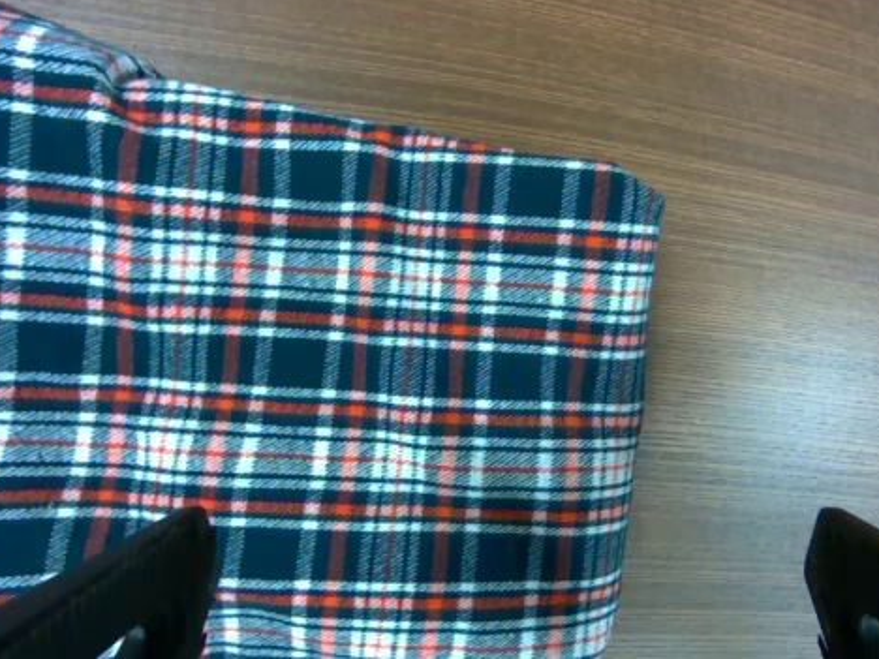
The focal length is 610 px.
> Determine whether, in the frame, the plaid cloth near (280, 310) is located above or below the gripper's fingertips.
Above
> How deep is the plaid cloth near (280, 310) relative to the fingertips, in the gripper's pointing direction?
13.9 centimeters
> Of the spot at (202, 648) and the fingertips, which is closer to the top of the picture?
The fingertips
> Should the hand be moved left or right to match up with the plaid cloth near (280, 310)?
Left
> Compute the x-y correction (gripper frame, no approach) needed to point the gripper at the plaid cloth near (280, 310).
Left: 8.9 centimeters / down: 2.6 centimeters
